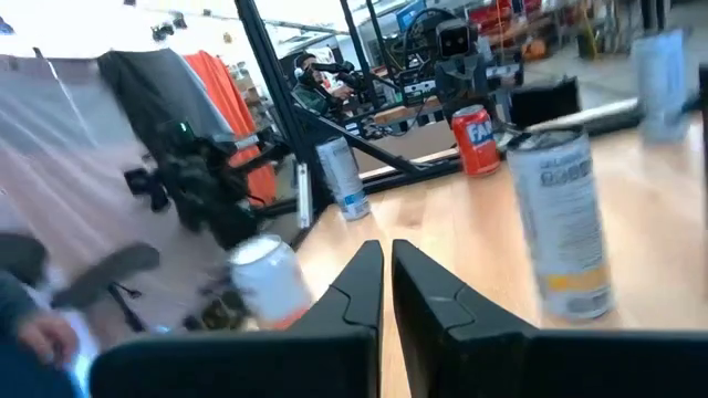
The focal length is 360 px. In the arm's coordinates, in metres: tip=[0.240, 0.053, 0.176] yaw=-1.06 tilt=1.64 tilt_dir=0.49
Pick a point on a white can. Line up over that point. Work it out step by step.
White can: at (267, 274)
Where the gripper would land: below the image
Gap right in the image: about -0.122 m
Gap up in the image: about 0.208 m
Image right, in the arm's axes = (cos(yaw), sin(yaw)) = (cos(-1.06), sin(-1.06)) = (0.489, -0.872)
Image up, in the arm's axes = (-sin(yaw), cos(yaw)) = (0.872, 0.489)
Move = gap right * image right + gap up * image up = -0.122 * (0.489, -0.872) + 0.208 * (0.872, 0.489) = (0.122, 0.208) m
New position = tip + move = (0.240, 0.053) + (0.122, 0.208) = (0.362, 0.261) m
Length of the move = sqrt(0.122^2 + 0.208^2) = 0.241 m
Lined up before moving (within 0.02 m)? 0.241 >= 0.02, so no
